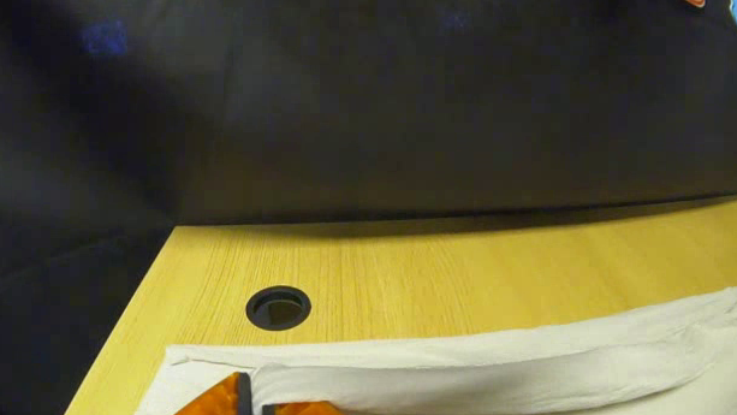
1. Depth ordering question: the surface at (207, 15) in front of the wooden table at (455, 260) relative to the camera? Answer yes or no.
yes
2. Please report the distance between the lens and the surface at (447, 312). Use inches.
Roughly 12.6 inches.
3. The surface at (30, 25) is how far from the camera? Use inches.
7.6 inches or so.
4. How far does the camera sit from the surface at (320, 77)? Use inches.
Approximately 11.2 inches.
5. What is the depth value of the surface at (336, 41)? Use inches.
10.5 inches from the camera.
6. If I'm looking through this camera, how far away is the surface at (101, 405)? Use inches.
The depth is 7.8 inches.
